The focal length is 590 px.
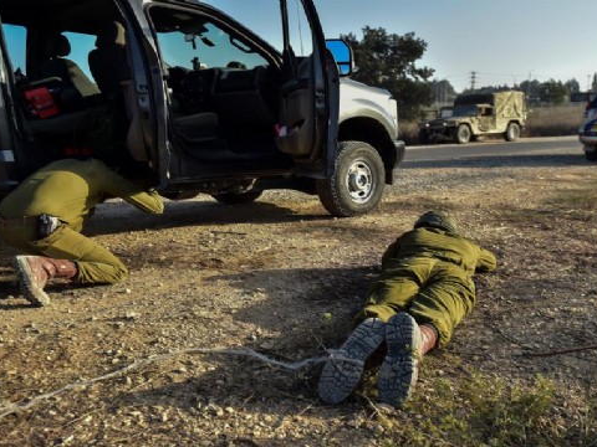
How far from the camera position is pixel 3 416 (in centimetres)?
227

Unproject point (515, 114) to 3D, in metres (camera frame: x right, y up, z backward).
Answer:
(9.85, 4.94, -26.14)

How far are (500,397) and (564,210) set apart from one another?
185 inches

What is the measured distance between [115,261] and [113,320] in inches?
31.7

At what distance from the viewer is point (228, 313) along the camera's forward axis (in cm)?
338

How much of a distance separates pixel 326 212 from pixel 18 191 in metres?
3.40

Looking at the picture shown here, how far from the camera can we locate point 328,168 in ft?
17.7

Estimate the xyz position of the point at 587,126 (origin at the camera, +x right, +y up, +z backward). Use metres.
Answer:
(6.33, 2.14, -12.53)

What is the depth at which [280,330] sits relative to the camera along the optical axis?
3.11 m

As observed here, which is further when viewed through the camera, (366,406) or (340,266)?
(340,266)

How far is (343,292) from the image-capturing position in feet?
12.1

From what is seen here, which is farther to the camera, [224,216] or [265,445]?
[224,216]

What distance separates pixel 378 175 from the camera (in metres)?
6.26

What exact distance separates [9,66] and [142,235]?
76.8 inches

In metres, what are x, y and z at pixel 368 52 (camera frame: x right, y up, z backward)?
(3.95, 9.60, -32.69)

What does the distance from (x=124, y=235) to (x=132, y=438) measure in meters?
3.79

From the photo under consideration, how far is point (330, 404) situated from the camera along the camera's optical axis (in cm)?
232

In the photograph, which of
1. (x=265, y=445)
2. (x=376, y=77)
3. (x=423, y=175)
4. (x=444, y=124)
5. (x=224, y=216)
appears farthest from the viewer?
(x=376, y=77)

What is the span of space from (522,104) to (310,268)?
25492 millimetres

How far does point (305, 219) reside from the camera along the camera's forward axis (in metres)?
6.22

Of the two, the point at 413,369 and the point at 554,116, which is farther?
the point at 554,116

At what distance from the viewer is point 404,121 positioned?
33126mm

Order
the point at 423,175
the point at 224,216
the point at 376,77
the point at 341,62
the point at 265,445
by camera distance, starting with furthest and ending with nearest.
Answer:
the point at 376,77, the point at 423,175, the point at 224,216, the point at 341,62, the point at 265,445
